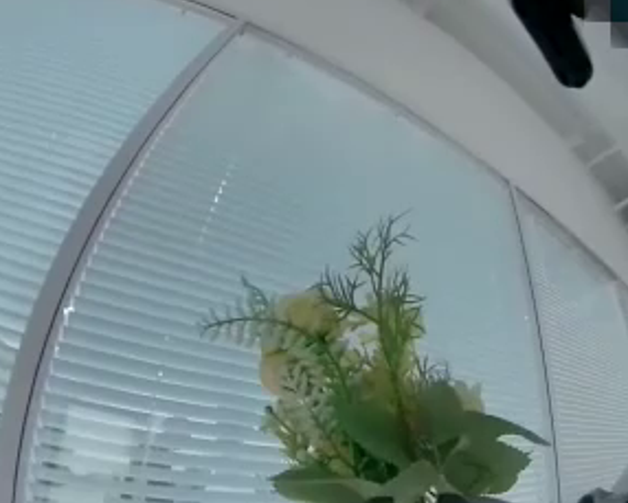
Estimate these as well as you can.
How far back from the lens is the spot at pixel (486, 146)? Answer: 1.208 meters
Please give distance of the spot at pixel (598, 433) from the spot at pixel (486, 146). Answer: 1.163 meters
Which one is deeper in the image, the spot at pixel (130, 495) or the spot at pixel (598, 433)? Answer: The spot at pixel (598, 433)
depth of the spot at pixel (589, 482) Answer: 0.579 meters
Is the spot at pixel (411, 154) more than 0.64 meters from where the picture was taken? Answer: Yep
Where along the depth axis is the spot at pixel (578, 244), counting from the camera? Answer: 1.276 meters
